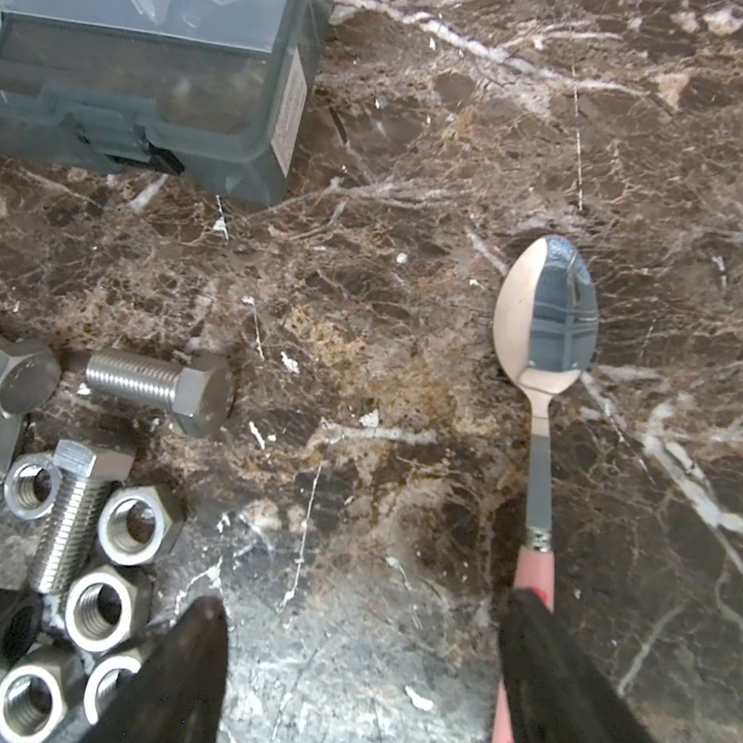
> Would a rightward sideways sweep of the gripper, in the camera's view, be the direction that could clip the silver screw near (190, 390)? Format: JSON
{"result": "no"}
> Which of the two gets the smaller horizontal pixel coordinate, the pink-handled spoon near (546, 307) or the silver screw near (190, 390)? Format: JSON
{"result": "the silver screw"}
